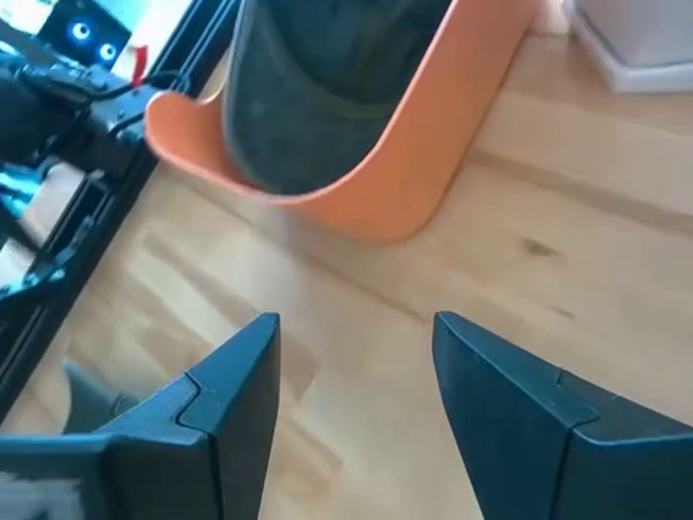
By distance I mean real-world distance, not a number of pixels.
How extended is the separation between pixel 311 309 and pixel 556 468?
0.28 meters

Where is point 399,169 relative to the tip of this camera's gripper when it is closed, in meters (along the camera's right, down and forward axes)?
(0.022, -0.064, 0.130)

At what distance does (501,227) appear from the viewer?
298 mm

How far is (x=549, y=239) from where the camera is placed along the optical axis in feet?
0.93

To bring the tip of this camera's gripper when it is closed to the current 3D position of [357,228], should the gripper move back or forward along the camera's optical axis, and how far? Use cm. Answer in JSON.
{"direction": "forward", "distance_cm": 16.4}

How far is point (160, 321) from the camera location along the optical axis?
0.41 m

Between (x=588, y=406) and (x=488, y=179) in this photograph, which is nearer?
(x=588, y=406)

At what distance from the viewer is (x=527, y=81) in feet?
1.05

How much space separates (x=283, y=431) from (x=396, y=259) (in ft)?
0.46

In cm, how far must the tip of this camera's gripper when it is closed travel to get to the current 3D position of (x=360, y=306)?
21.6

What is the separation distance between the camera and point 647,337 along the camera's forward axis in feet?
0.81

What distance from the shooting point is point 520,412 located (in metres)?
0.07

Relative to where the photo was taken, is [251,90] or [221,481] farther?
[251,90]

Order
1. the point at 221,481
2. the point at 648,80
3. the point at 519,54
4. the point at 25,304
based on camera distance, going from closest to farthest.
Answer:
1. the point at 221,481
2. the point at 648,80
3. the point at 519,54
4. the point at 25,304

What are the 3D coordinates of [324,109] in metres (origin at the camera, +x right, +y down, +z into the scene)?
(-0.016, -0.109, 0.338)

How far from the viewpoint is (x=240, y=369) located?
0.07 m

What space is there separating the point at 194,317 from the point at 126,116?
231mm

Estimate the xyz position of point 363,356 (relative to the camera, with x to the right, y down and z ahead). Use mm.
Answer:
(11, 64, 313)

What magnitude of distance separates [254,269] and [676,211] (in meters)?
0.28

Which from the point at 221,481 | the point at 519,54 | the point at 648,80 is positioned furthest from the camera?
the point at 519,54

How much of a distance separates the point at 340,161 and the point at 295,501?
0.23 metres

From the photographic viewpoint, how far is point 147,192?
47.1cm

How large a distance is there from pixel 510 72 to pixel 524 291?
0.15 m

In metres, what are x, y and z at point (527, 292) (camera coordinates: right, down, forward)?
(0.106, 0.019, 0.280)

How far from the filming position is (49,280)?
44.5 centimetres

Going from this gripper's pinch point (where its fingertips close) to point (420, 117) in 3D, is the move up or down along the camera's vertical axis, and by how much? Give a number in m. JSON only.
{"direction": "up", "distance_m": 0.089}

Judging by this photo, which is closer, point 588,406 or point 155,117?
point 588,406
